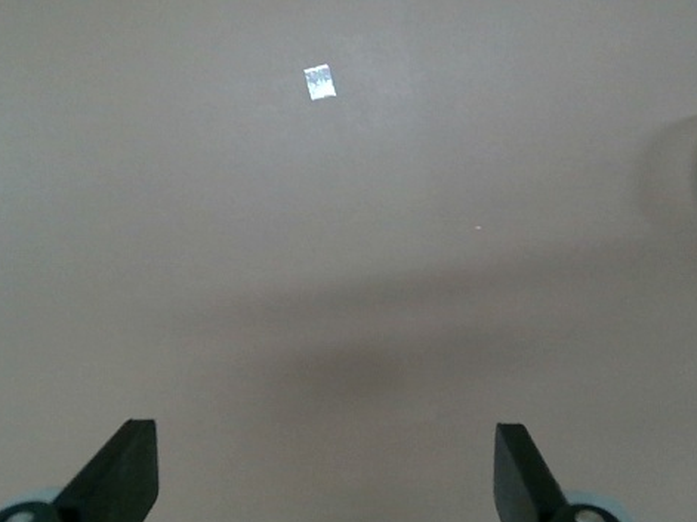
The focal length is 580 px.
left or right to line up w/ the small pale scrap near (318, 77)? Left
Distance the end effector must still advance to come level with the small pale scrap near (318, 77)? About 40.4 centimetres
Vertically, in the gripper's view, how far is the small pale scrap near (318, 77) from the jaws' center line? Up 16.3 centimetres
